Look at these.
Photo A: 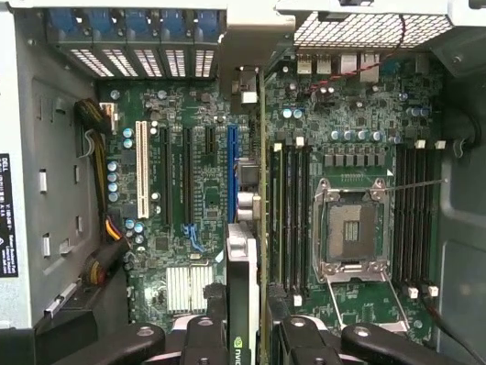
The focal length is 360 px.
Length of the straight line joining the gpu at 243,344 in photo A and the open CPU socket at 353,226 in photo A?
about 25.1 cm

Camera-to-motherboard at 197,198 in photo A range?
about 33.5 cm

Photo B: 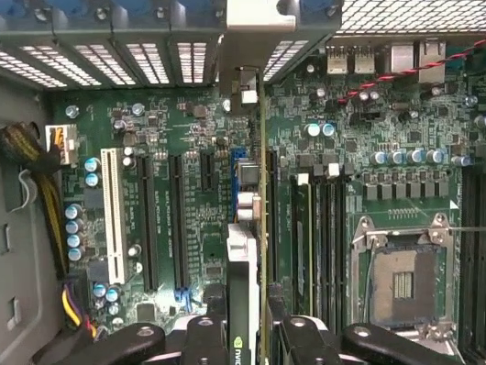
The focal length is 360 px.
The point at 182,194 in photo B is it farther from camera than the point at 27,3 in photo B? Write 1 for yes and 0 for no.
1

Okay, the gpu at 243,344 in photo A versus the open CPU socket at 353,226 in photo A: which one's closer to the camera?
the gpu

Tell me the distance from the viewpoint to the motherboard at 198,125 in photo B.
about 23.7 cm

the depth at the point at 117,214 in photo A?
about 31.7 cm

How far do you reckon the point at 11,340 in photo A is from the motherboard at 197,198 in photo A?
about 18.6 cm

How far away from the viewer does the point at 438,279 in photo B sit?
about 26.7 cm

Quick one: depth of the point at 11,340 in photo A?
about 18.2 cm

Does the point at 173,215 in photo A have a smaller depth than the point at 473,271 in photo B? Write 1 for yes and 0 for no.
0

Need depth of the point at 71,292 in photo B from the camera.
about 20.9 cm

